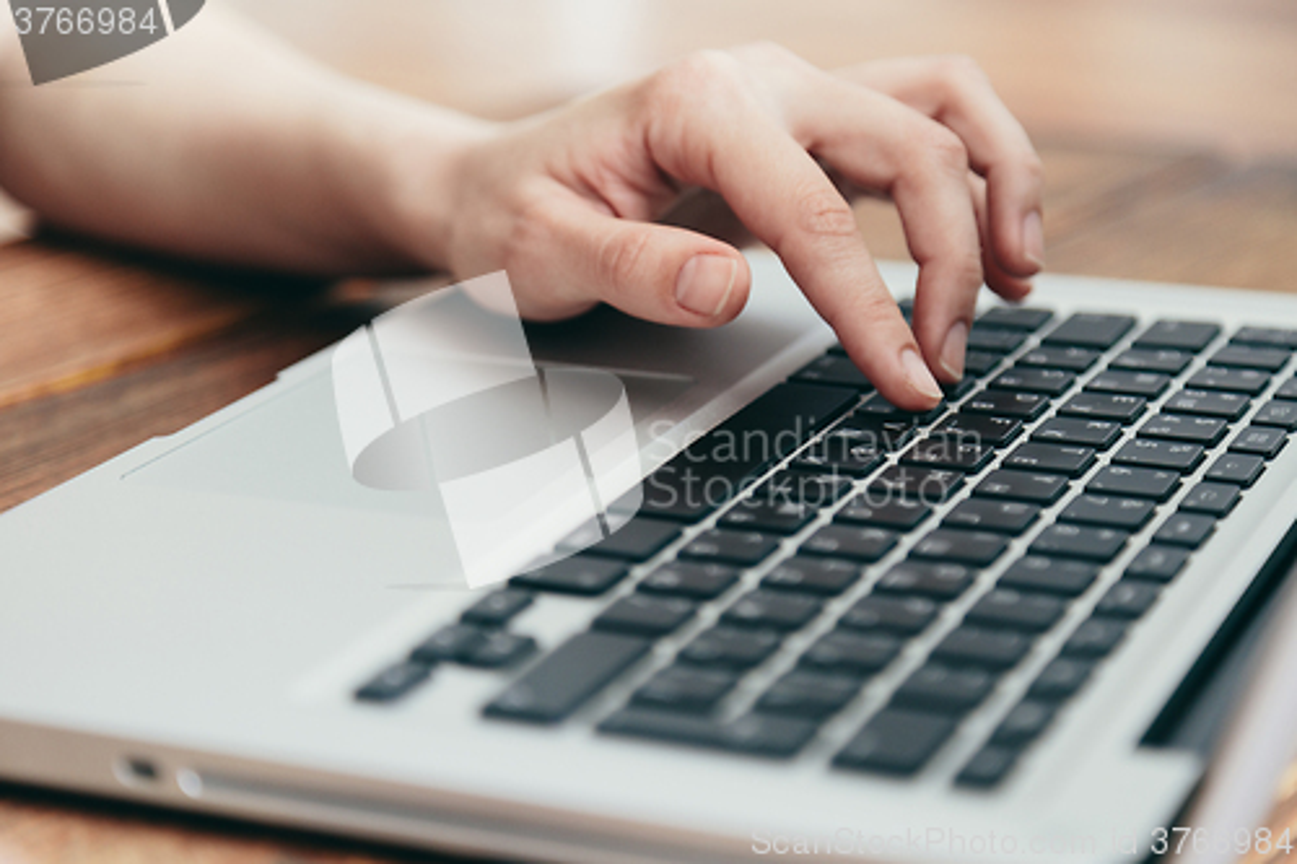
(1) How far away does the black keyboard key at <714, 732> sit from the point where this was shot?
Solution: 30.0 cm.
